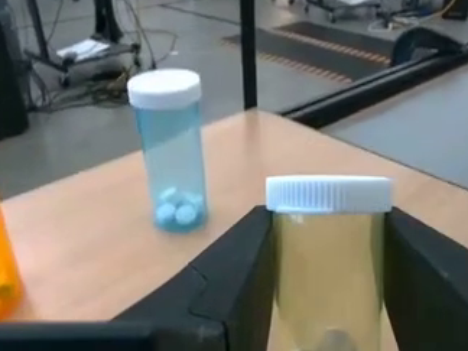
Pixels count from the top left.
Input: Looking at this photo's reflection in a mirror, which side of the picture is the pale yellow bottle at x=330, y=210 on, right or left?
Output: left
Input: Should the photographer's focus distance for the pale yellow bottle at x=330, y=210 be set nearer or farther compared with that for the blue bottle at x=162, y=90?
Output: nearer
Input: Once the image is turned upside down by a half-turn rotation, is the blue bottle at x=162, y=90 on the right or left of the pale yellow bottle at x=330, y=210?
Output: right
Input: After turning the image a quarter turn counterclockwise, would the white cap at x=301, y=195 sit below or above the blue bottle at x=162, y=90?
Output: above
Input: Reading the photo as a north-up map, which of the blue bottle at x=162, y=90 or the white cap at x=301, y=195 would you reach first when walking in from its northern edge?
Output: the blue bottle
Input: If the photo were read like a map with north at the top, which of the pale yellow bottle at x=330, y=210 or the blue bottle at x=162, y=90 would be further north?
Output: the blue bottle
